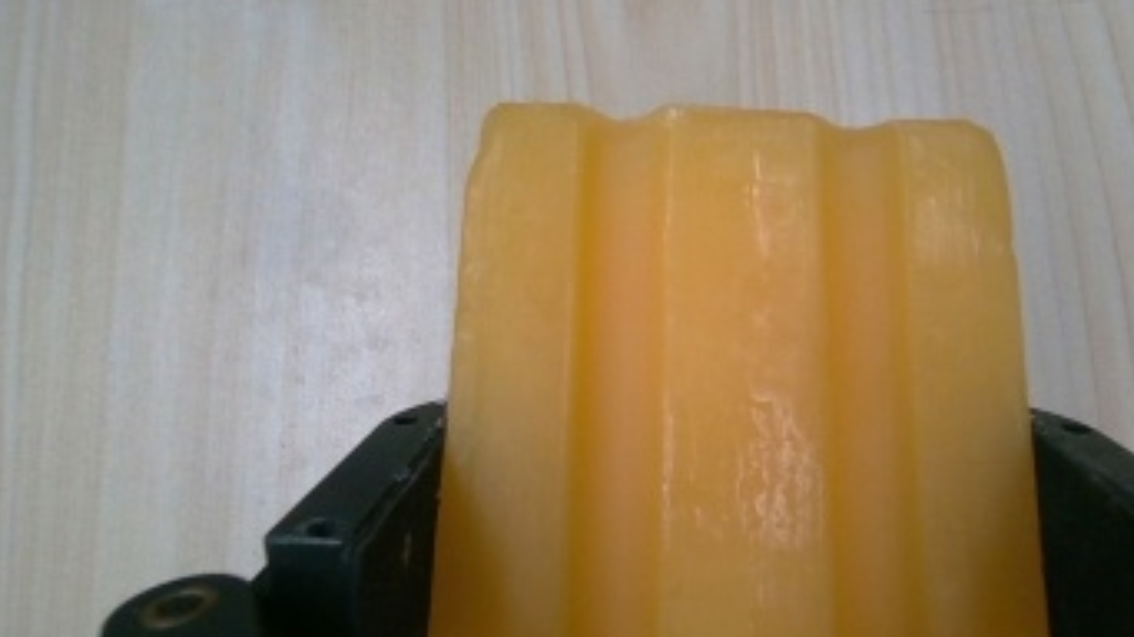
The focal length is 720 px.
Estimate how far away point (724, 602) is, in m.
0.072
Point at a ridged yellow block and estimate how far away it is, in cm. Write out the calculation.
Location: (737, 598)
Edges: (449, 446), (1029, 446)
Apparent size = 1029 - 449 = 580 px
Physical size ≈ 6.3 cm
Depth = focal length · physical size / apparent size = 720 · 6.3 / 580 = 7.8 cm
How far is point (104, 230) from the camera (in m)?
0.181
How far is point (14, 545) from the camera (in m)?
0.167
